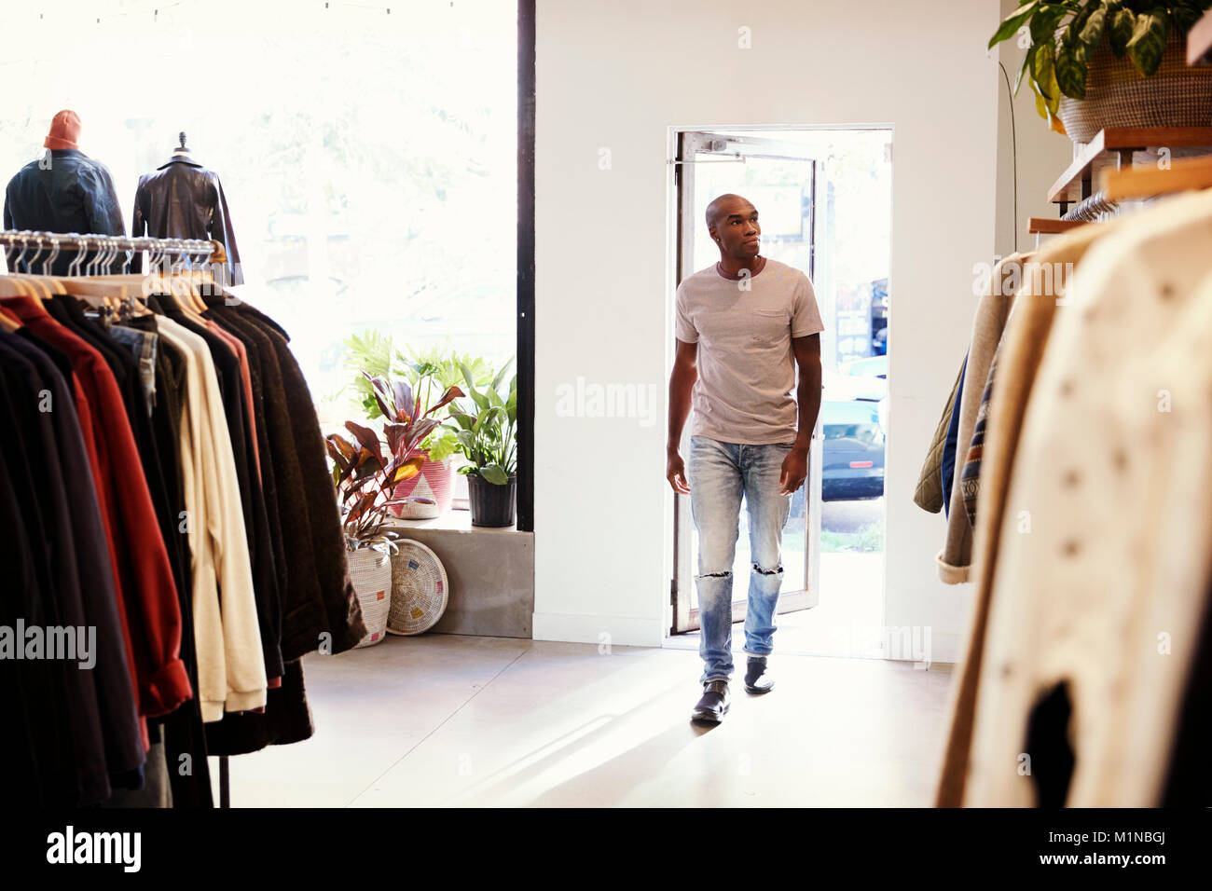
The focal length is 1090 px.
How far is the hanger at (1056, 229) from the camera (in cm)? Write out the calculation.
Opposite edges: (1034, 249), (1088, 224)
Physical span ≈ 12.6 cm
Apparent span = sqrt((1088 - 1034)^2 + (249 - 224)^2) = 60 px
Distance = focal length * physical span / apparent span = 1090 * 12.6 / 60 = 228.9 cm
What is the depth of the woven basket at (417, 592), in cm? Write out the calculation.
Opposite edges: (415, 540), (409, 636)
Physical span ≈ 39.5 cm
Apparent span = sqrt((415 - 409)^2 + (636 - 540)^2) = 96 px
Distance = focal length * physical span / apparent span = 1090 * 39.5 / 96 = 448.5 cm
